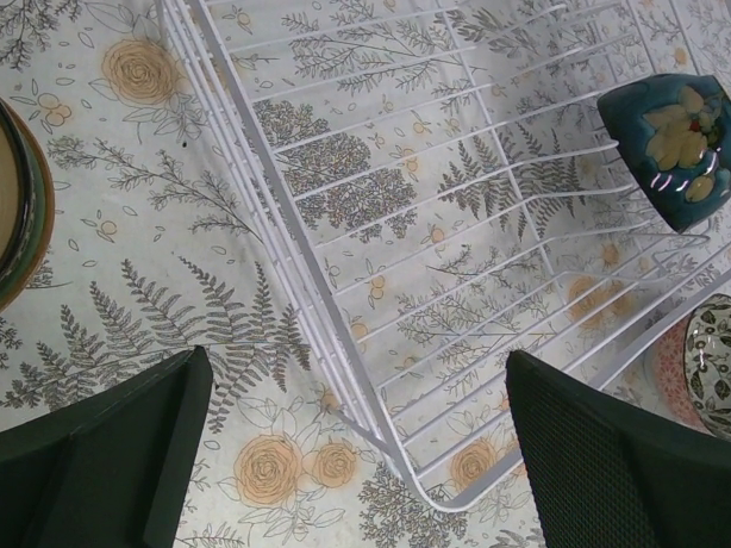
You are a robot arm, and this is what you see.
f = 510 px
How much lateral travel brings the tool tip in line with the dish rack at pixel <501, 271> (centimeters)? Looks like 10.8 centimeters right.
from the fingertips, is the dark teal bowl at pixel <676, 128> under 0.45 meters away Yes
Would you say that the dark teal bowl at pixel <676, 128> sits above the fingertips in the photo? Yes.
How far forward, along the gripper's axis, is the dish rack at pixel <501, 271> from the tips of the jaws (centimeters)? The dish rack at pixel <501, 271>: 18.0 centimeters.
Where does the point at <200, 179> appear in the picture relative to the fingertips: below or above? The point at <200, 179> appears above the fingertips in the picture.
